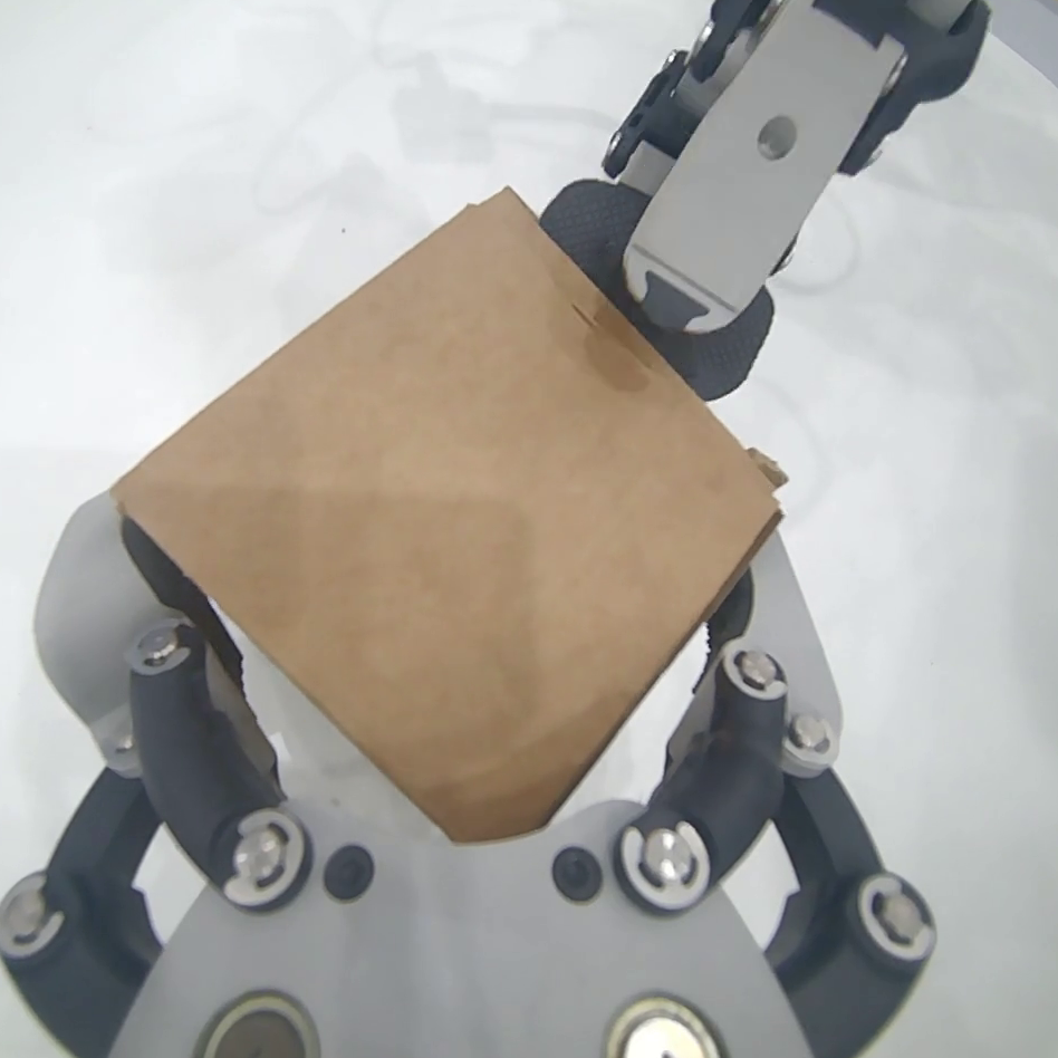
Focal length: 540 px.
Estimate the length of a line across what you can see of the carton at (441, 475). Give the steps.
True size: about 8.7 cm
Edges: (300, 334), (651, 686)
Size in pixels = sqrt((651 - 300)^2 + (686 - 334)^2) = 497 px
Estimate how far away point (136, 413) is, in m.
0.156
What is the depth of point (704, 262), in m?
0.088
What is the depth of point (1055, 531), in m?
0.224
